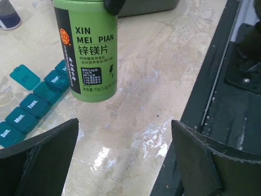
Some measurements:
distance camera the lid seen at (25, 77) 26.4 cm
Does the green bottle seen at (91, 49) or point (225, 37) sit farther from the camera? point (225, 37)
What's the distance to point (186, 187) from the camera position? 10.6 cm
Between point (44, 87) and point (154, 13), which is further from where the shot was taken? point (154, 13)
